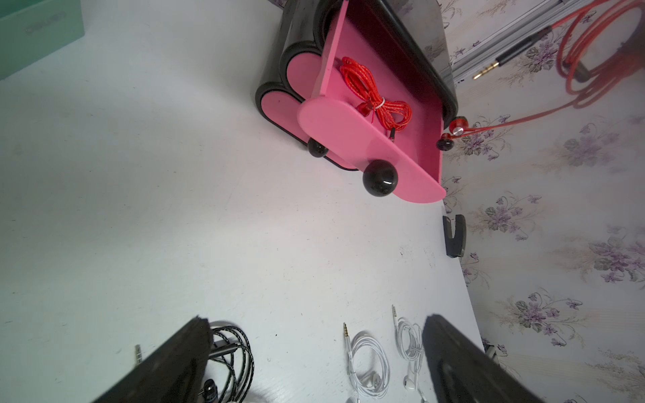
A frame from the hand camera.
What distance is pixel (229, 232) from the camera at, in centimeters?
24.2cm

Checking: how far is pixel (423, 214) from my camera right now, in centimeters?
54.9cm

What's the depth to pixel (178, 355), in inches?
2.9in

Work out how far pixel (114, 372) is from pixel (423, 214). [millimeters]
563mm

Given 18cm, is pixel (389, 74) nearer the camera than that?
no

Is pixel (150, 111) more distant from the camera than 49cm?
no

